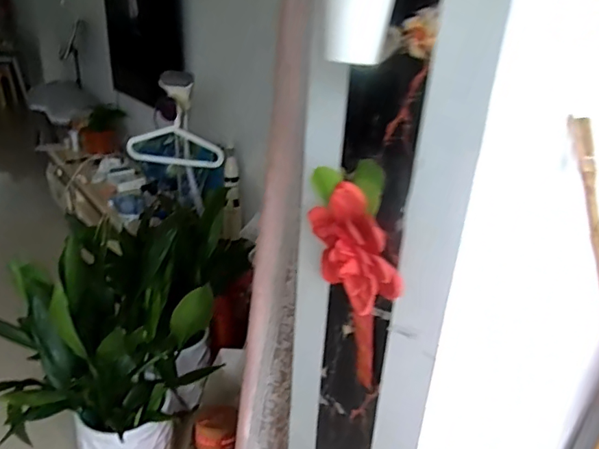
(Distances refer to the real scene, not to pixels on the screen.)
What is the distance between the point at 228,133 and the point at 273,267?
5.543 feet

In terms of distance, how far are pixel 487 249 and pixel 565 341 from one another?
0.716 ft

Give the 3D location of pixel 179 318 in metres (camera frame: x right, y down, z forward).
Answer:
(-0.299, 0.236, 1.243)

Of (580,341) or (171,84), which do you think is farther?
(171,84)

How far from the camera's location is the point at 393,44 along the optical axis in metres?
0.485

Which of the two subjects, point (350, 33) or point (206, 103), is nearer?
point (350, 33)

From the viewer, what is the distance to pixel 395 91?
19.42 inches

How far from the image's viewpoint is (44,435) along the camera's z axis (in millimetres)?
1465

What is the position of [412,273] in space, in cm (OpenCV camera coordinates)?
(12.0, 5.2, 52.2)

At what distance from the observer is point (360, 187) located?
0.561 meters

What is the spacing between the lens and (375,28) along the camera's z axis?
435mm

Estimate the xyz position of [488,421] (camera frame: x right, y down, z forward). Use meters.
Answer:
(0.394, 0.413, 1.017)

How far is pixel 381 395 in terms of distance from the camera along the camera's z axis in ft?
2.009

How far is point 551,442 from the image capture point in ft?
3.065

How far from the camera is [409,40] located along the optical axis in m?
0.463

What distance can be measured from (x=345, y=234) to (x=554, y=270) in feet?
1.563

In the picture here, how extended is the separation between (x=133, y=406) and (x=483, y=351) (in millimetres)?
1101

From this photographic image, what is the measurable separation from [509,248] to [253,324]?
495 millimetres

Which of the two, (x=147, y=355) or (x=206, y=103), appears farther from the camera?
(x=206, y=103)

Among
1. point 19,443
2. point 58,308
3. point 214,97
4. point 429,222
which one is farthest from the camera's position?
point 214,97

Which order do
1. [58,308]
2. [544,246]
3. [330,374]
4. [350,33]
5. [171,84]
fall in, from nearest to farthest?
[350,33] → [330,374] → [544,246] → [58,308] → [171,84]

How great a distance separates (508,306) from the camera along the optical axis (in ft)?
3.013

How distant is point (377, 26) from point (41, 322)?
1.246m
